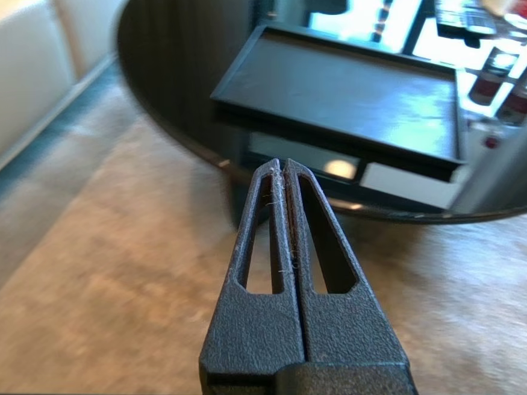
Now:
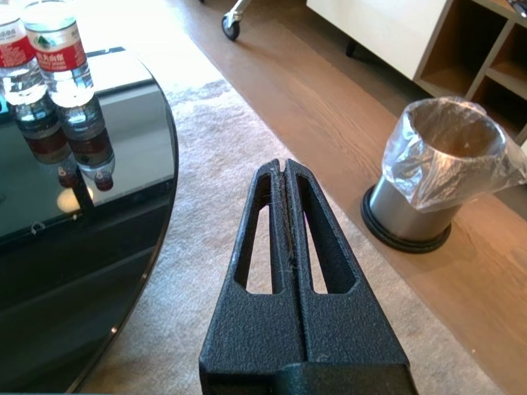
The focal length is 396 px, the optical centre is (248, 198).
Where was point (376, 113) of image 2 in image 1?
hidden
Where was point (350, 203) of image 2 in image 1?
hidden
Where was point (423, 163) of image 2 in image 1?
hidden
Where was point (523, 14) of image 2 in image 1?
out of view
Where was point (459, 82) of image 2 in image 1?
out of view
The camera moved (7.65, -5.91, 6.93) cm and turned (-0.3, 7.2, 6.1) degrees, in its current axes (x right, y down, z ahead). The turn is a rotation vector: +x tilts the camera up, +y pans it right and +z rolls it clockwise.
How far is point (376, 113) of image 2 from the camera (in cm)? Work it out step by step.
In image 1: hidden, so can't triangulate
Depth ≈ 133.2 cm
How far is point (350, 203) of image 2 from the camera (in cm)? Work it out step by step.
In image 1: hidden, so can't triangulate
Depth ≈ 105.6 cm
